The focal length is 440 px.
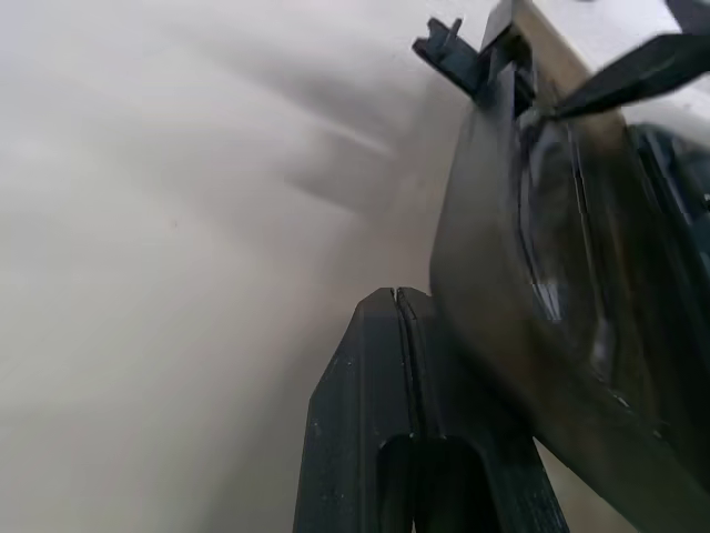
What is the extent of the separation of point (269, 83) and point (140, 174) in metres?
0.063

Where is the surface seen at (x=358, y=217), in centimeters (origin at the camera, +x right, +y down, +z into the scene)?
(0.1, -1.5, 13.0)

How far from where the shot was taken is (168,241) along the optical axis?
10.7 centimetres

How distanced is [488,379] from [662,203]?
0.400 ft

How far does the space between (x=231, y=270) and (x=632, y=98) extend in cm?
13.9

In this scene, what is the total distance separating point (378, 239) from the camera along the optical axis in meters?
0.128

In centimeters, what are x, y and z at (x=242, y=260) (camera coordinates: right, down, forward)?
(-2.8, -0.2, 11.0)

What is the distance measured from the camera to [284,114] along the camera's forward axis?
146 millimetres

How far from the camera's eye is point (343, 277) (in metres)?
0.115

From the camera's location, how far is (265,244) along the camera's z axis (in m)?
0.113

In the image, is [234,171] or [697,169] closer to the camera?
[234,171]

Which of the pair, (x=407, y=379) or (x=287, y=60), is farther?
(x=287, y=60)

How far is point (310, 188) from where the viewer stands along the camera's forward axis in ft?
0.424

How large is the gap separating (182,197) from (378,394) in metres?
0.079

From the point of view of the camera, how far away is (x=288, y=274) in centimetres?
11.1

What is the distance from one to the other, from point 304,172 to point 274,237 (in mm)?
27

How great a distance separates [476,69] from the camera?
0.149 meters

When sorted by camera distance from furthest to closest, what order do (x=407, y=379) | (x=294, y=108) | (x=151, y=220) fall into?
(x=294, y=108) → (x=151, y=220) → (x=407, y=379)

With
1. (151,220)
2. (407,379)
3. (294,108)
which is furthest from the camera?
(294,108)

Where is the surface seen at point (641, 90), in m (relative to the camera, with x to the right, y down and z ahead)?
(0.094, -0.058, 0.141)

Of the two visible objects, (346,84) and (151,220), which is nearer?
(151,220)

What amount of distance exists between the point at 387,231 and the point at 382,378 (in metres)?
0.073

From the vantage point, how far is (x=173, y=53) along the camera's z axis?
148mm
